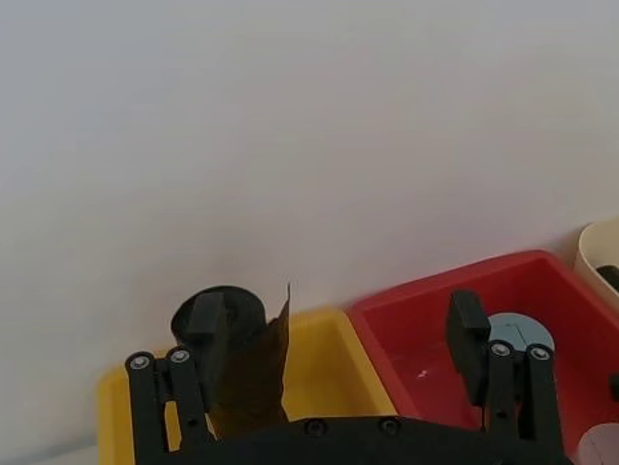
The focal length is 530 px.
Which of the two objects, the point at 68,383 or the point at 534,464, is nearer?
the point at 534,464

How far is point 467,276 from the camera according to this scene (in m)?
0.43

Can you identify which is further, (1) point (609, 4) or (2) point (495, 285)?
(2) point (495, 285)

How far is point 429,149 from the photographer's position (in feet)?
1.18

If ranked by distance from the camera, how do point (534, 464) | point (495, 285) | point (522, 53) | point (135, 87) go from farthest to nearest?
point (495, 285) → point (522, 53) → point (135, 87) → point (534, 464)

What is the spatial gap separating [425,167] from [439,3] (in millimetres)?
106

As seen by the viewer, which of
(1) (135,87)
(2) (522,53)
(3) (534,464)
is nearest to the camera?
(3) (534,464)

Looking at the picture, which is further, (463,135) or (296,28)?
(463,135)

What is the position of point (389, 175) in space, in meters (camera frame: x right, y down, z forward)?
(0.055, -0.039, 0.360)

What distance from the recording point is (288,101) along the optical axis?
0.998 feet

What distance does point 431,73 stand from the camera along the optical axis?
329 mm

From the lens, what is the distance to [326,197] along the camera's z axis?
350 mm

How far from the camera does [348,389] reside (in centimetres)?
39.8

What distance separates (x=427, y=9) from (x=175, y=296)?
0.24 metres

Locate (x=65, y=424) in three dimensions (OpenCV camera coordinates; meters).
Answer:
(-0.187, 0.147, 0.401)

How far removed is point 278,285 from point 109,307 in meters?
0.11

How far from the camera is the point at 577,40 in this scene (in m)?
0.35

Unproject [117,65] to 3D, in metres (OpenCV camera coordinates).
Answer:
(-0.093, -0.081, 0.262)

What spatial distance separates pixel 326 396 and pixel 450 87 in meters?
0.25

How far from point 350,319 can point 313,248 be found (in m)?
0.07

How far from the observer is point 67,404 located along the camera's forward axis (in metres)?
0.39

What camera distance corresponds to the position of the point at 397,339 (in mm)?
428

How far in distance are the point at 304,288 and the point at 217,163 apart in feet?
0.40
